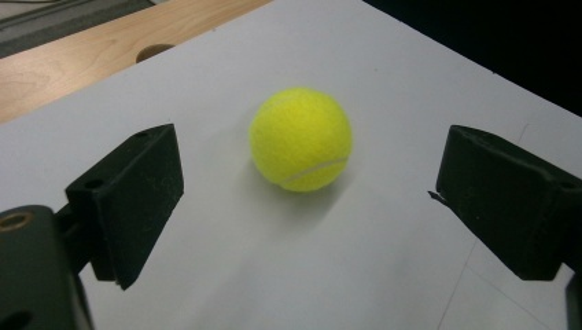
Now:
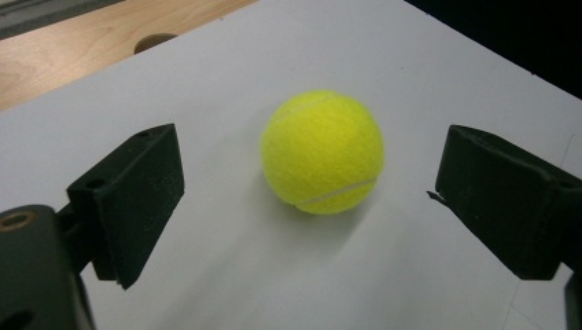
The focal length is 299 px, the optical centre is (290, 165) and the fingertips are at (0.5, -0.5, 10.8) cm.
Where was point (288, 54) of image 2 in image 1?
[274, 59]
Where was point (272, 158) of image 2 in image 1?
[258, 144]
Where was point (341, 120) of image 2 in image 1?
[313, 110]
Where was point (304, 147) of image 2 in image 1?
[283, 132]
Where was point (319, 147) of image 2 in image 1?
[295, 132]
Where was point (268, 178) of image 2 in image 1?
[256, 161]
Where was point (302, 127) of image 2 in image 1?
[281, 116]
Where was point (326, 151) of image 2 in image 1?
[301, 135]
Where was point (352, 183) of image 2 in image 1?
[323, 161]
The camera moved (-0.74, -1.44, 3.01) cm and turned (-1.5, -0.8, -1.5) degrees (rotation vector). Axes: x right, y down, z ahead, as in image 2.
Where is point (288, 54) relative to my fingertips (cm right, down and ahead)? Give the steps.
In image 1: (274, 59)
Lens distortion: small
Without the rotation = (274, 59) rotated by (1.5, 0.8, 1.5) degrees = (281, 50)
Disparity in x = 281 - 288 = -7 px, too small to triangulate
Estimated depth ≈ 26.1 cm
Right of the camera = (x - centre x) · depth / focal length = (288 - 290) · 26.1 / 299 = -0.2 cm
Down from the camera = (y - centre y) · depth / focal length = (54 - 165) · 26.1 / 299 = -9.7 cm
Offset = (right, down, depth) - fingertips = (-0.2, -9.7, 26.1) - (0.5, -0.5, 10.8) = (-0.7, -9.2, 15.3) cm
Between the fingers? no
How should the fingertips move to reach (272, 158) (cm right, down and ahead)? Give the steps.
In image 1: (258, 144)
Lens distortion: small
Without the rotation = (258, 144) rotated by (1.5, 0.8, 1.5) degrees = (263, 135)
Disparity in y = 135 - 158 = -23 px
Pixels from centre = 135 - 165 = -30 px
Depth = (focal length · move down - pixels from centre · move ahead) / disparity = (299 · (-1.44) - (-30) · 3.01) / (-23) = (-430.56 - (-90.3)) / (-23) = -340.26 / (-23) = 14.8 cm
Right of the camera = (x - centre x) · depth / focal length = (272 - 290) · 14.8 / 299 = -0.9 cm
Down from the camera = (y - centre y) · depth / focal length = (158 - 165) · 14.8 / 299 = -0.3 cm
Offset = (right, down, depth) - fingertips = (-0.9, -0.3, 14.8) - (0.5, -0.5, 10.8) = (-1.4, 0.2, 4.0) cm
Between the fingers? no
